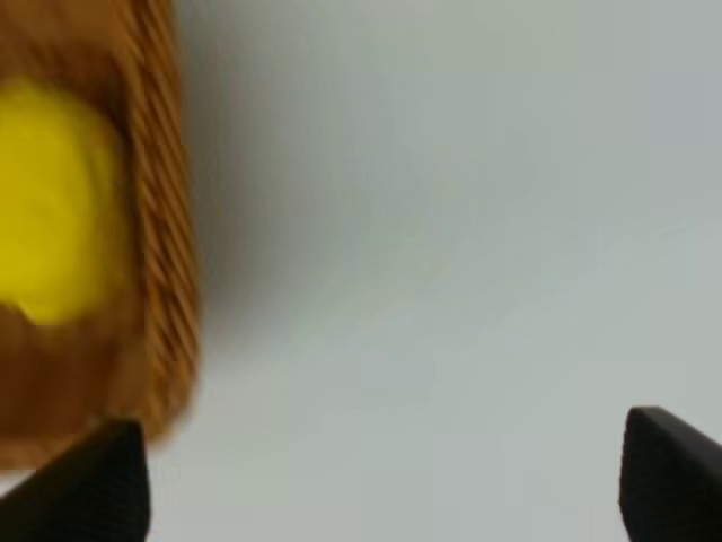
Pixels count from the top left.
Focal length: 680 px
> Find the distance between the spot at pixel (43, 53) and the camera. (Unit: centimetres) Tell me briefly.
28.7 cm.
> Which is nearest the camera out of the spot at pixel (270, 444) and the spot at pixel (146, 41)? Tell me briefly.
The spot at pixel (146, 41) is closest.
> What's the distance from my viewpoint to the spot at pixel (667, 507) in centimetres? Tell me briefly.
9.1 cm, roughly.
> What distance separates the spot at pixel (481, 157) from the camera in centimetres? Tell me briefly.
The camera is 28.8 cm from the spot at pixel (481, 157).
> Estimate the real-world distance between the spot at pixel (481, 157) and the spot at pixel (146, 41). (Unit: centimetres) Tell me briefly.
The distance is about 13.9 cm.
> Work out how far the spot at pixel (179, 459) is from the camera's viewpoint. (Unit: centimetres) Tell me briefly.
30.3 cm or so.
